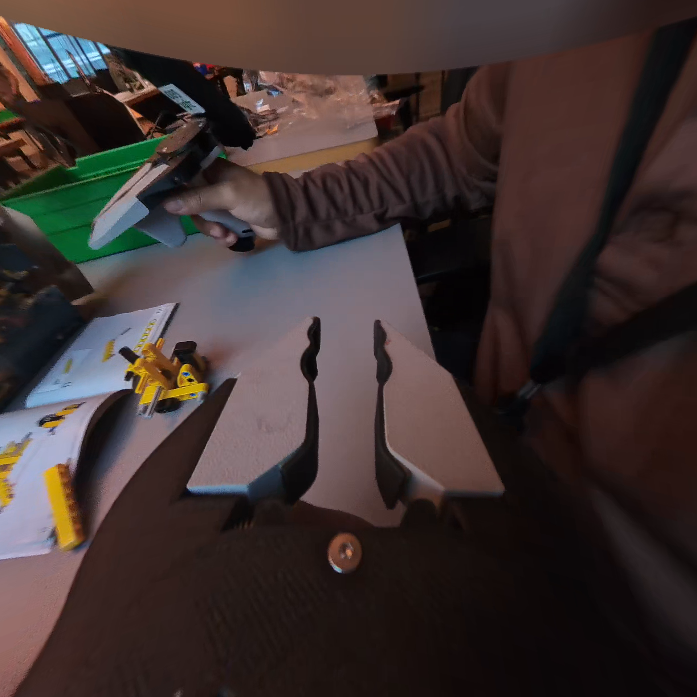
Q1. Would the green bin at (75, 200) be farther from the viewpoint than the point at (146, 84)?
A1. no

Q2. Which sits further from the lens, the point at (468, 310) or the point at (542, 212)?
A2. the point at (468, 310)

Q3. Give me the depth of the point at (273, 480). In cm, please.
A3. approximately 6.6 cm

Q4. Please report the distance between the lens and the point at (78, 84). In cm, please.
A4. approximately 358.1 cm

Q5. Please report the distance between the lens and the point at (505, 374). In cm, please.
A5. approximately 24.6 cm

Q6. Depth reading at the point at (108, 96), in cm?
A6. approximately 212.4 cm

